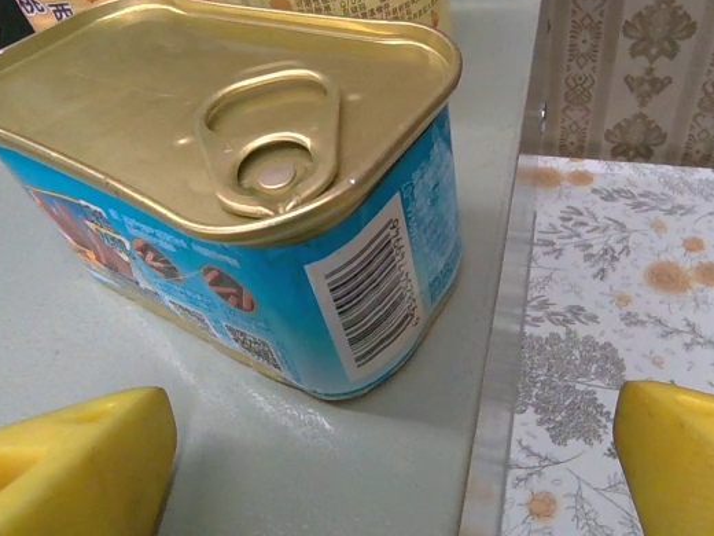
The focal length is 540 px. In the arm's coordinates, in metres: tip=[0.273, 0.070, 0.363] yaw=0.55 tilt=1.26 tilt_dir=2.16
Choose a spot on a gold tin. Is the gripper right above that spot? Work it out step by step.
Gold tin: pixel (220, 151)
Where the gripper would land: (395, 410)
Error right in the image ≈ -0.019 m
Error up in the image ≈ 0.016 m
Image right, in the arm's axes = (cos(yaw), sin(yaw)) = (cos(0.55), sin(0.55)) = (0.853, 0.523)
Image up, in the arm's axes = (-sin(yaw), cos(yaw)) = (-0.523, 0.853)
Move = error right * image right + error up * image up = -0.019 * (0.853, 0.523) + 0.016 * (-0.523, 0.853) = (-0.025, 0.004) m
Target = tip + move = (0.273, 0.070) + (-0.025, 0.004) = (0.248, 0.074) m
Length of the move = sqrt((-0.025)^2 + 0.004^2) = 0.025 m
Lined up (within 0.02 m)? 0.025 >= 0.02, so no
